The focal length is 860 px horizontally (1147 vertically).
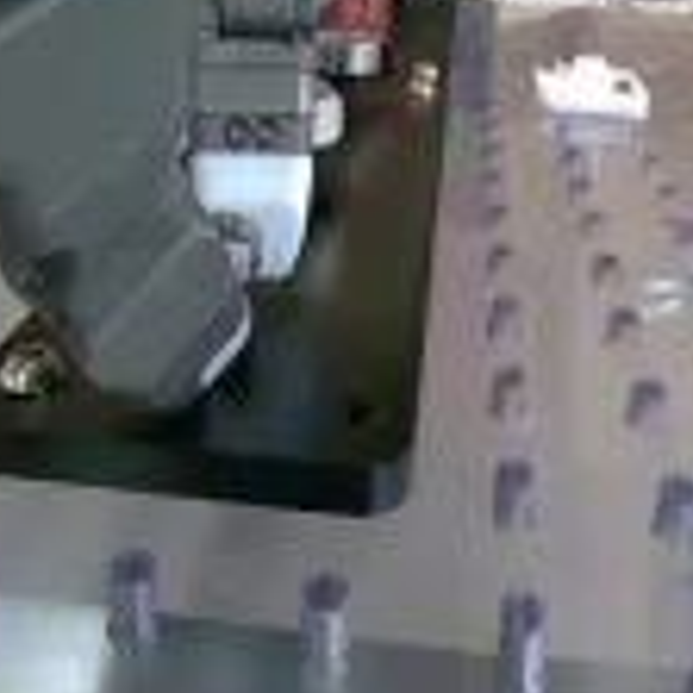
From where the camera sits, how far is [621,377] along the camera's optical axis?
15.6 cm

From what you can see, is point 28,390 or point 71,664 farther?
point 28,390

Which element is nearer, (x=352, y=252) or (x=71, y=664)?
(x=71, y=664)

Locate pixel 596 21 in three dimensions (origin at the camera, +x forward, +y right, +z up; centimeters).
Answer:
(46.1, 14.0, 13.7)

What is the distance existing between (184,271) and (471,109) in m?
0.220

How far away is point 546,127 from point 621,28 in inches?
7.69

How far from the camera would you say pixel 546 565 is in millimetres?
117

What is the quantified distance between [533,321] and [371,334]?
4.1 centimetres

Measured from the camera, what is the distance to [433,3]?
455 millimetres

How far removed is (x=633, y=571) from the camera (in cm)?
11.6

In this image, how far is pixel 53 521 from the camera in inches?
4.89

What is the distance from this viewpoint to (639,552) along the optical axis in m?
0.119

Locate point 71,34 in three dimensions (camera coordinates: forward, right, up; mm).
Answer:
(71, -23, 20)

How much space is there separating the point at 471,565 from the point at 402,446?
0.016m

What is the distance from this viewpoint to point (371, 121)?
0.841 ft

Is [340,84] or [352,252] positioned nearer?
[352,252]

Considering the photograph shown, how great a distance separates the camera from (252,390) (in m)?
0.136

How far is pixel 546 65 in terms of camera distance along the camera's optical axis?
362 millimetres

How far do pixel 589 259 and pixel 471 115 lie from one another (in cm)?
10.6

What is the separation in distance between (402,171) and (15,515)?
0.402ft

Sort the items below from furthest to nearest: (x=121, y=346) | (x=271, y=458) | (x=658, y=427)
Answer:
1. (x=658, y=427)
2. (x=271, y=458)
3. (x=121, y=346)

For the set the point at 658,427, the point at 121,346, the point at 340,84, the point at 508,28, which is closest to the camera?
the point at 121,346

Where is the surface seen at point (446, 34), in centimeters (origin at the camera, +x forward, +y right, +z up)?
(37.9, 4.5, 10.7)
